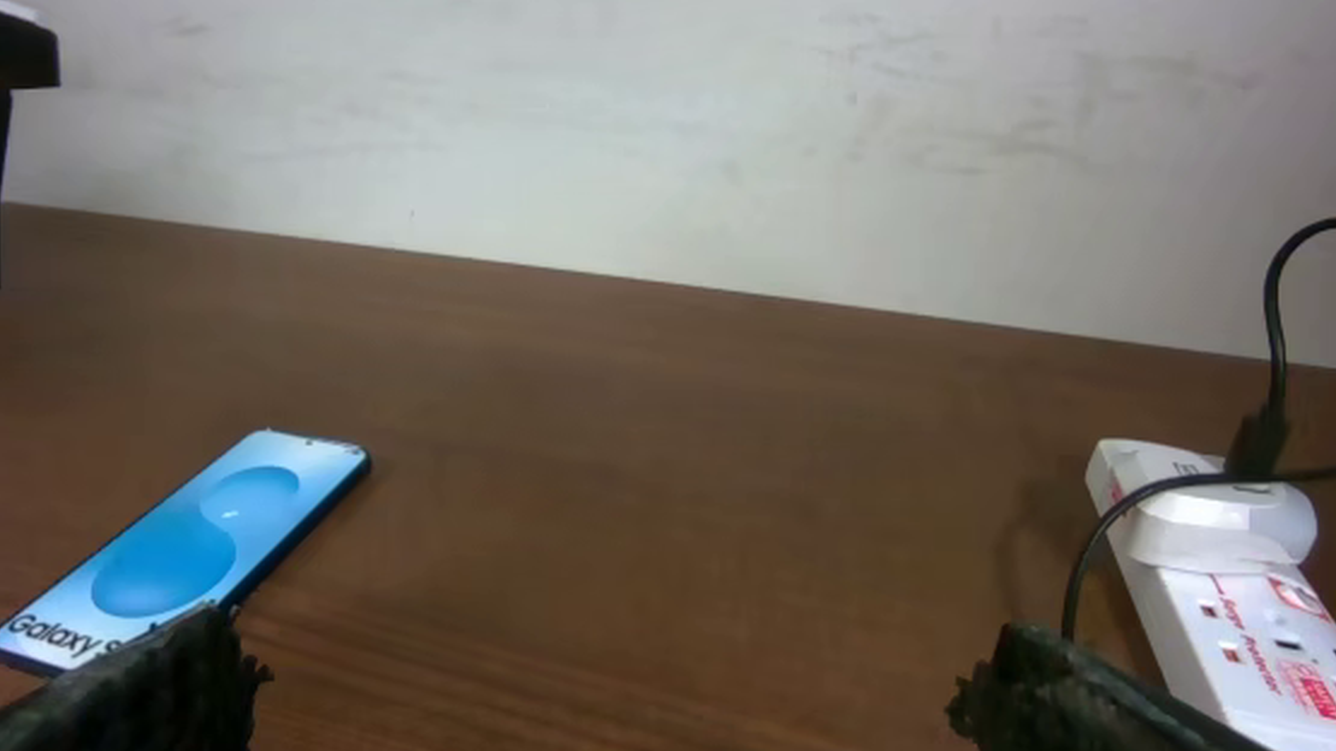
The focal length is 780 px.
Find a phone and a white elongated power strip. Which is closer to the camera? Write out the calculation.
Phone: at (188, 559), depth ≈ 33.5 cm
White elongated power strip: at (1260, 660), depth ≈ 28.0 cm
Comparison: 28.0 < 33.5
Closer: white elongated power strip
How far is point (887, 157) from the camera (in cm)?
55.1
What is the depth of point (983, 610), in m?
0.333
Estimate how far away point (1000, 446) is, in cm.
44.3
